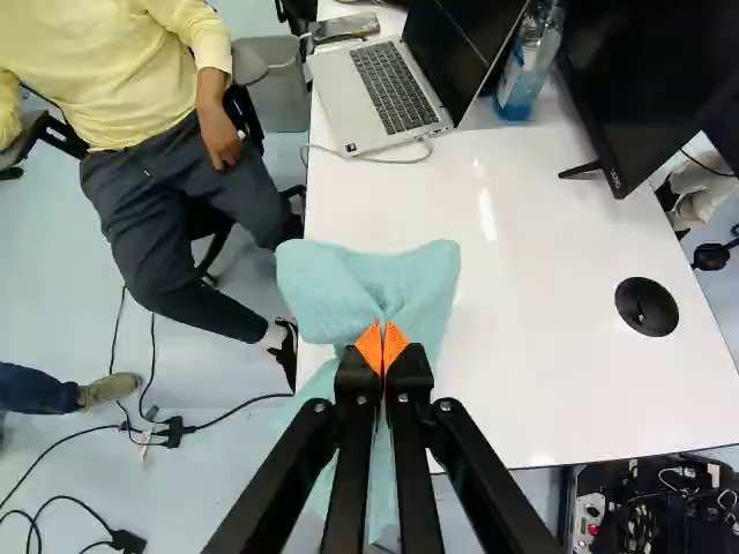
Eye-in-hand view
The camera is 15.1 inches above the tabletop.
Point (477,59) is 3.8 inches above the tabletop.
